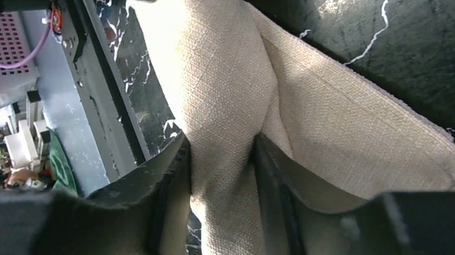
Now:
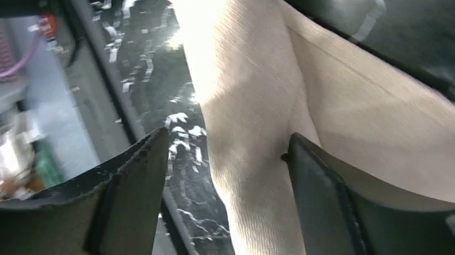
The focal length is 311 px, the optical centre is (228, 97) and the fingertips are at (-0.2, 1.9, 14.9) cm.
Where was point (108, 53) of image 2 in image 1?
[111, 51]
